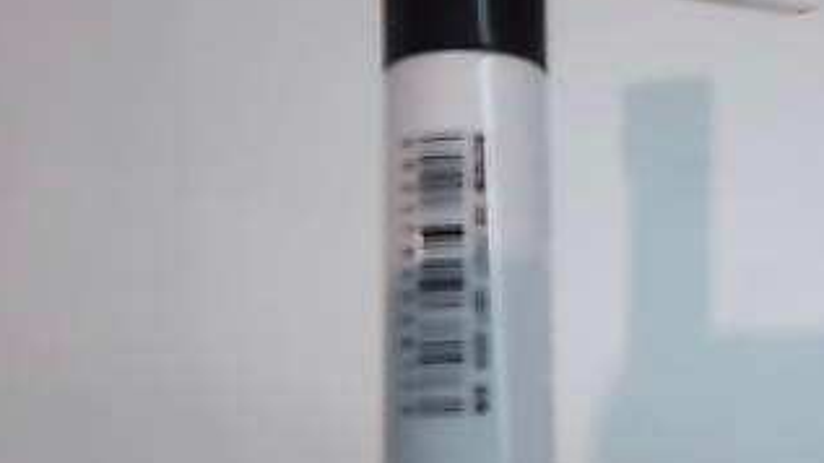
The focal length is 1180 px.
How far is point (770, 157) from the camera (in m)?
0.223
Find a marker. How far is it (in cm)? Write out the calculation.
Location: (463, 316)
Edges: (386, 322), (550, 320)
Span in pixels = sqrt((550 - 386)^2 + (322 - 320)^2) = 164 px
Real span: about 1.4 cm
Depth = focal length * real span / span in pixels = 1180 * 1.4 / 164 = 10.1 cm
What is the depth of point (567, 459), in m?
0.209
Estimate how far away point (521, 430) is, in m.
0.096
